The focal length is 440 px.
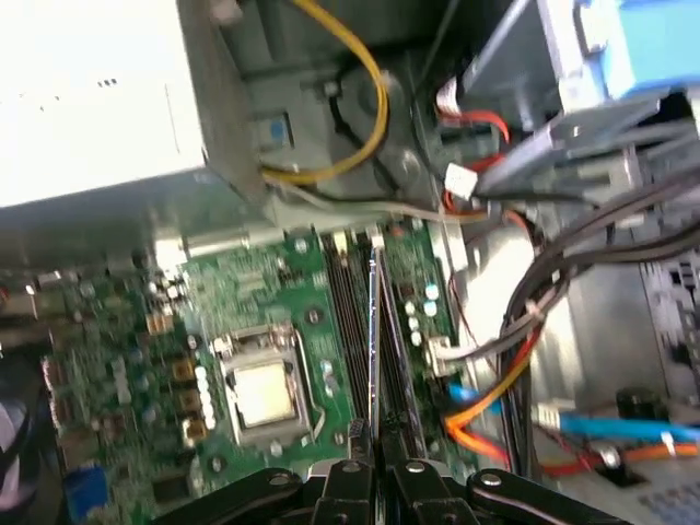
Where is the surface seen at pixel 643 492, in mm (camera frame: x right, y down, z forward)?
(127, 97, 185)

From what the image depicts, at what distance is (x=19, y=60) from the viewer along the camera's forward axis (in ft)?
0.406

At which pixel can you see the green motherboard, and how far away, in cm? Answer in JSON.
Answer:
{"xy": [132, 329], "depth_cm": 26.2}

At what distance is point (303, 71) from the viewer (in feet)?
0.925

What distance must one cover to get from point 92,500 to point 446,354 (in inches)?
8.58

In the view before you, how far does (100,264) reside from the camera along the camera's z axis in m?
0.262

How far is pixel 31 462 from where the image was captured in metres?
0.201

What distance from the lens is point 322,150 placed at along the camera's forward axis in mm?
280

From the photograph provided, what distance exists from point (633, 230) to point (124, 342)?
0.337 m

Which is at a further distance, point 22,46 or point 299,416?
point 299,416

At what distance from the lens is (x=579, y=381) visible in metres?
0.287

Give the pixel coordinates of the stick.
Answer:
(374, 329)

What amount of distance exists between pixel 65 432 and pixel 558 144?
0.293 metres

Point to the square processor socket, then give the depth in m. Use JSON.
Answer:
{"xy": [265, 395], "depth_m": 0.257}

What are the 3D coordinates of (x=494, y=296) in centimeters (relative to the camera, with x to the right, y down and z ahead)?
(9.6, 1.9, 28.4)

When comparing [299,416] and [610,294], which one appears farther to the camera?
[610,294]

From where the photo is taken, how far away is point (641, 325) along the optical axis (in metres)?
0.291

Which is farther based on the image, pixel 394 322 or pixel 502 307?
pixel 502 307

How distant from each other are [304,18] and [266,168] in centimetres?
8.2

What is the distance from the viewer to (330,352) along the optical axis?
0.868 feet
